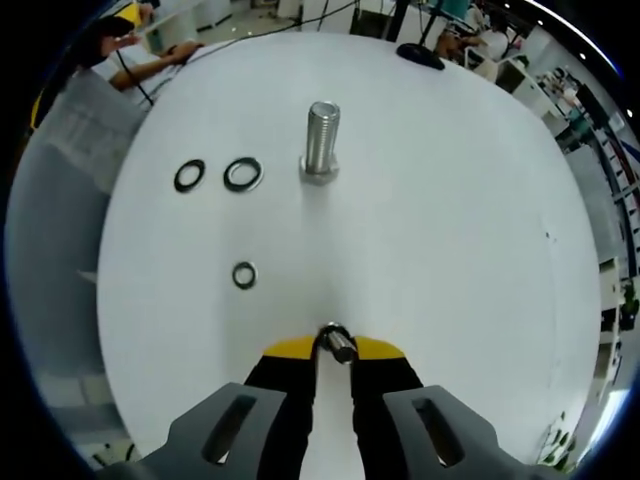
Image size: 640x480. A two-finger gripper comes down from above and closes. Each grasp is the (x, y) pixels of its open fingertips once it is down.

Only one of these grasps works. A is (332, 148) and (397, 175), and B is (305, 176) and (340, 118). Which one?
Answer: B

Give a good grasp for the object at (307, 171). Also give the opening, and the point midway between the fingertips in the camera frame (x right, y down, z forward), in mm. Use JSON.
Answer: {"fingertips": [[290, 132], [353, 154]], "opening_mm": 48, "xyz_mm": [-4, -70, 134]}

